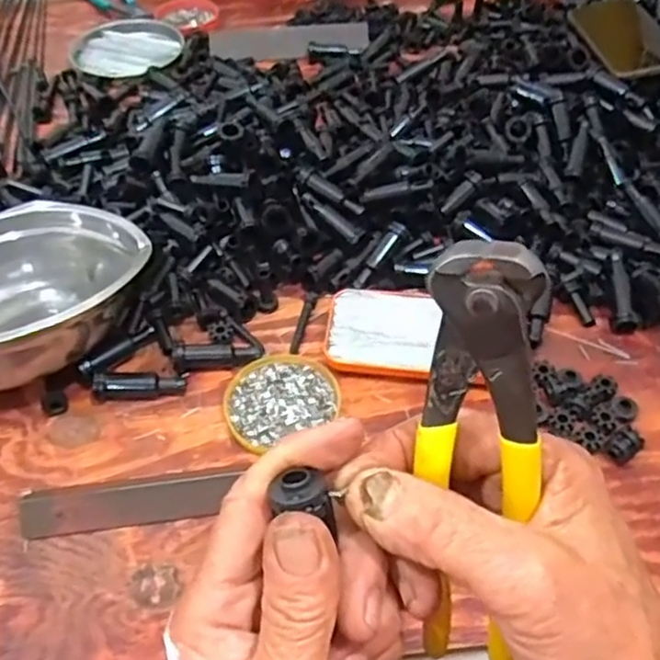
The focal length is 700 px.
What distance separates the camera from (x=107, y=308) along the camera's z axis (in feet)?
1.777

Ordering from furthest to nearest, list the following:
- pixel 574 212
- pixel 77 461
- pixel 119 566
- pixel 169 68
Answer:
pixel 169 68
pixel 574 212
pixel 77 461
pixel 119 566

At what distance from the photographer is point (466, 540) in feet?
0.673

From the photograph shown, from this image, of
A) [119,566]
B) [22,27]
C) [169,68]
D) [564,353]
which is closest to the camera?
[119,566]

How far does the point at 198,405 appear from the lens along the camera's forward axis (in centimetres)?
52.4

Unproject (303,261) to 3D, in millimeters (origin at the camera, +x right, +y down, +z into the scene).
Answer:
(-22, -57, 586)

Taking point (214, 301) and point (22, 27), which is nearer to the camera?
point (214, 301)

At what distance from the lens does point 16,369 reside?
1.641 feet

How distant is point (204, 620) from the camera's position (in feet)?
0.730

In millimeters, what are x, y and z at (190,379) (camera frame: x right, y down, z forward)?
(-108, 38, 540)

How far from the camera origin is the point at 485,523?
210 mm

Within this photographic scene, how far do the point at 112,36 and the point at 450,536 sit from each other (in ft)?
2.846

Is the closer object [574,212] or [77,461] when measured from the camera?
[77,461]

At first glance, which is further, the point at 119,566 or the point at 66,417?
the point at 66,417

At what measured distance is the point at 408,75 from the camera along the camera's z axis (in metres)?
0.802

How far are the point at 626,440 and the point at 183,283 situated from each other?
36.3 centimetres

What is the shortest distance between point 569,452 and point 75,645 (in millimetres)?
328

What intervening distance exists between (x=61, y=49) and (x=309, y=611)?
0.881 meters

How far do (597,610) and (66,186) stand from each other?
1.967ft

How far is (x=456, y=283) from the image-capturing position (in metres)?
0.196

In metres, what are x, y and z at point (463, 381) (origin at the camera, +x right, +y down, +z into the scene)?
(0.041, 0.016, 0.216)

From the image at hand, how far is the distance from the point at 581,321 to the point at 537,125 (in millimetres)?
219

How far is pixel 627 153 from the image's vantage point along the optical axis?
690mm
